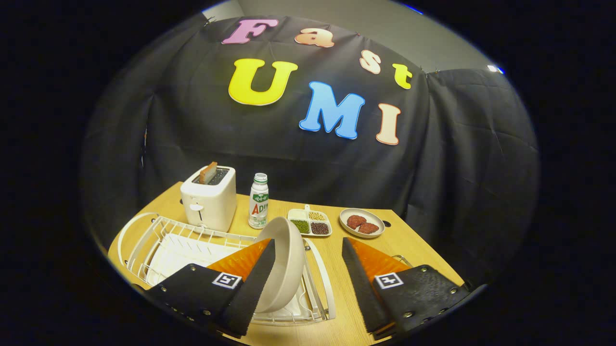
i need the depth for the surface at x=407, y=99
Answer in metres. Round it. Approximately 0.80 meters.
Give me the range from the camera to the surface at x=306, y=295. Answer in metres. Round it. Approximately 0.25 meters.
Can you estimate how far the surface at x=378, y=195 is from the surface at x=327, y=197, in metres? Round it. Approximately 0.34 meters.
